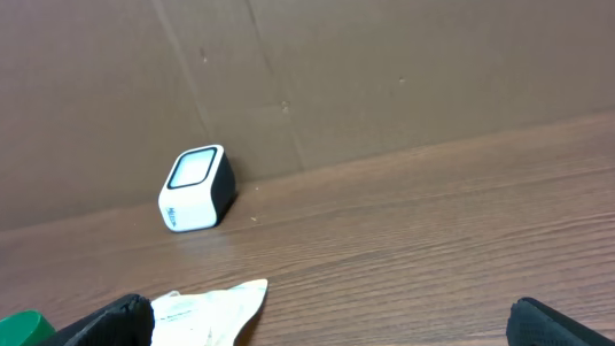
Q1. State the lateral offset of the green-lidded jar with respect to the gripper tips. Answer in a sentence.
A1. My estimate is 254 millimeters to the left.

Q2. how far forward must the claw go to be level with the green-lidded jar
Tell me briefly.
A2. 145 millimeters in the pointing direction.

